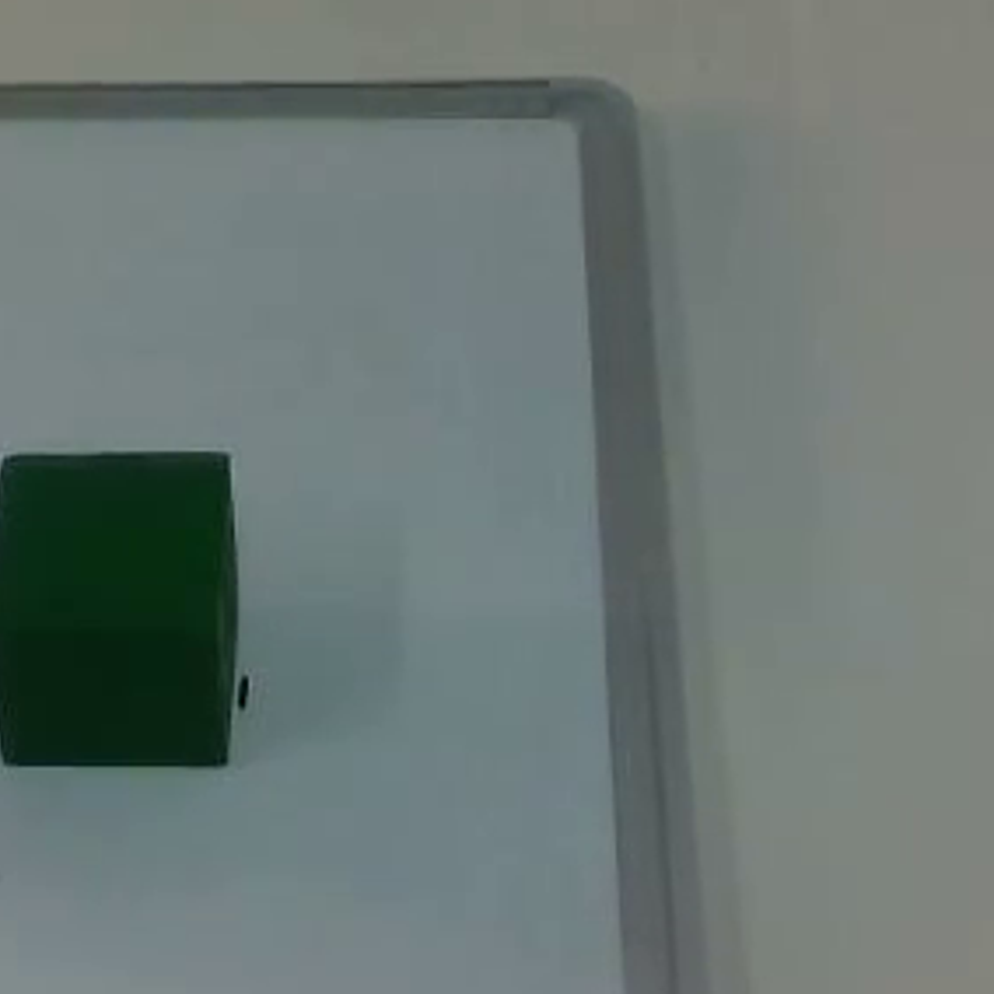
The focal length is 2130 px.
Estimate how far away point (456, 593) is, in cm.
48.8
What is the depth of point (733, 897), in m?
0.436
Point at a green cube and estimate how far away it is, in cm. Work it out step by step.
Pixel: (113, 610)
Endpoints: (106, 453), (106, 764)
Apparent size = 764 − 453 = 311 px
Physical size ≈ 6.6 cm
Distance = focal length × physical size / apparent size = 2130 × 6.6 / 311 = 45.2 cm
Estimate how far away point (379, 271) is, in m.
0.561
